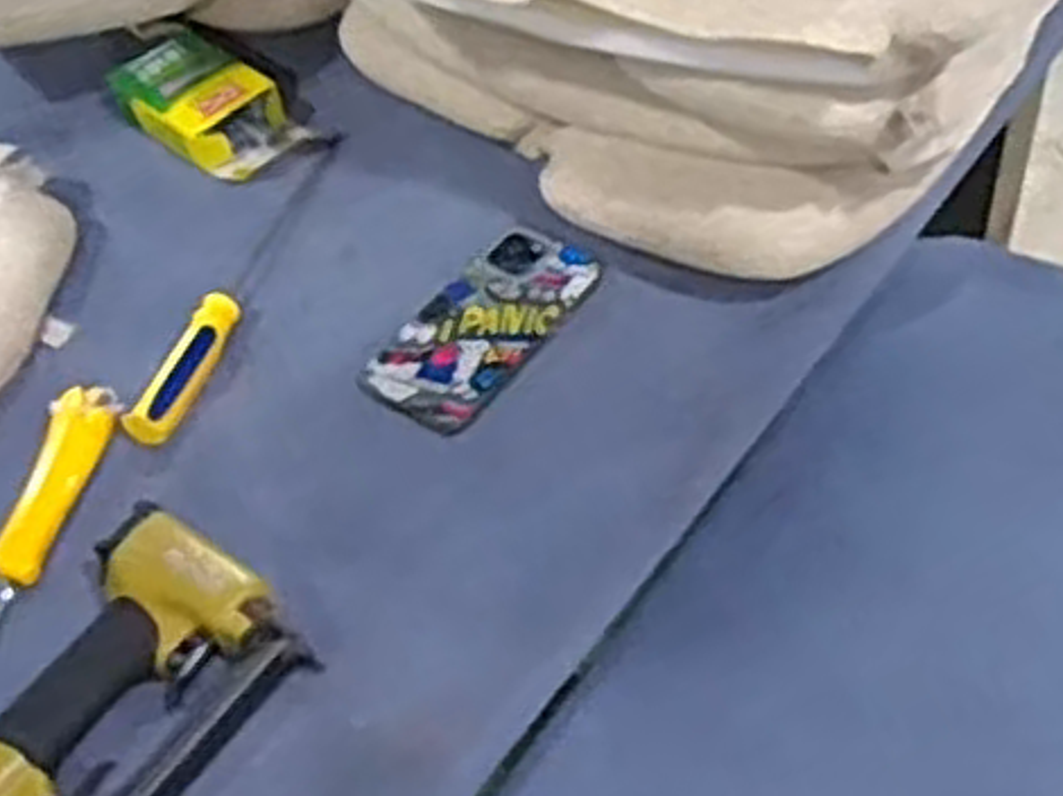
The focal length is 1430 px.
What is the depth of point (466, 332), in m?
0.903
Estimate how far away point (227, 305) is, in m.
0.935
